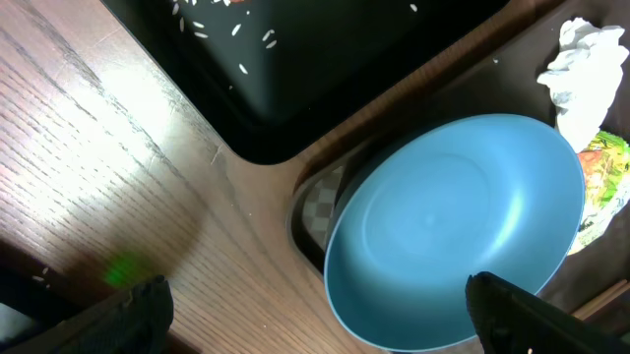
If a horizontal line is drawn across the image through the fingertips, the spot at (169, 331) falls below it.
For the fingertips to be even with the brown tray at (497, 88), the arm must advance 16.9 centimeters.
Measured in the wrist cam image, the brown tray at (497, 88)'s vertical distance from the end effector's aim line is 2.8 centimeters up.
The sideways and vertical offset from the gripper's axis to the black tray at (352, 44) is 2.3 centimeters right and 5.9 centimeters up.
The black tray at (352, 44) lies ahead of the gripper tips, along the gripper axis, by 14.7 centimeters.
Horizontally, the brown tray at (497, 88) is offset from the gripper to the right.
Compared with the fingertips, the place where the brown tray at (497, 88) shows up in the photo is higher.
